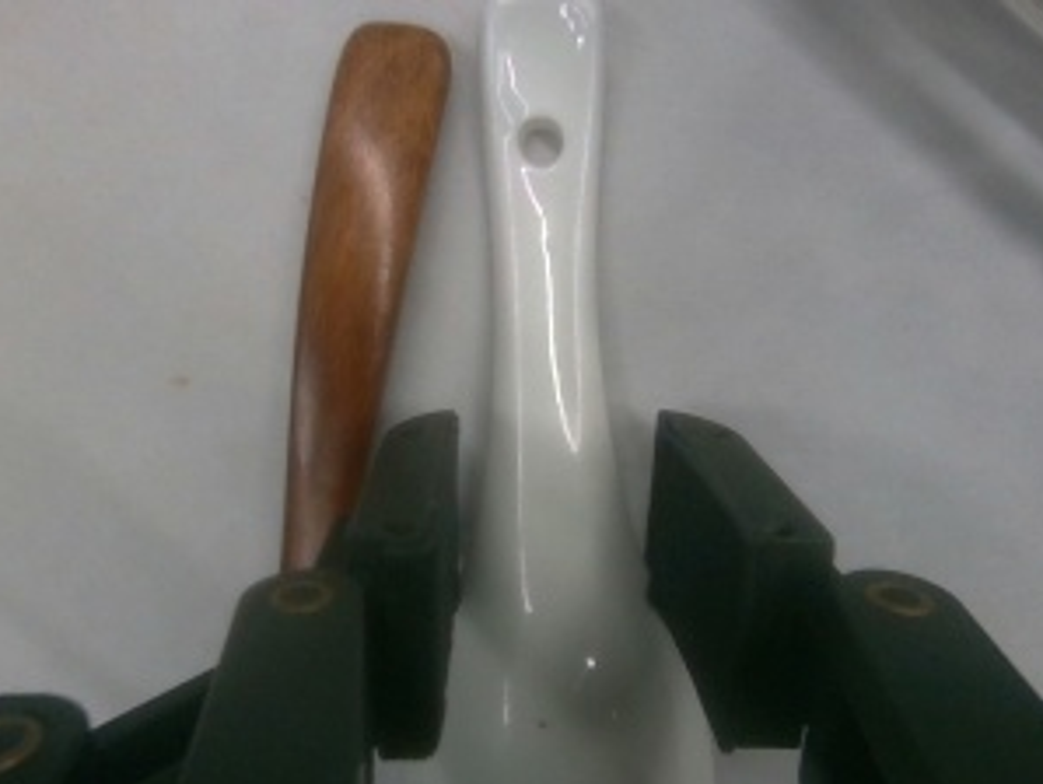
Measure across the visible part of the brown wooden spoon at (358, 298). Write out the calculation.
Actual size ≈ 1.4 cm
Endpoints: (302, 287), (402, 307)
Size in pixels = √((402 - 302)² + (307 - 287)²) = 102 px
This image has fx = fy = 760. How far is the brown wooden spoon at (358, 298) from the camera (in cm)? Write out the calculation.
Depth = focal length × actual size / size in pixels = 760 × 1.4 / 102 = 10.4 cm
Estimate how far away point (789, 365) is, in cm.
11.2
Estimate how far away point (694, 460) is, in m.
0.081
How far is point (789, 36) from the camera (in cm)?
11.0
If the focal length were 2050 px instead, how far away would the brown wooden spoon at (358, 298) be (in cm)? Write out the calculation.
Depth = focal length × actual size / size in pixels = 2050 × 1.4 / 102 = 28.1 cm
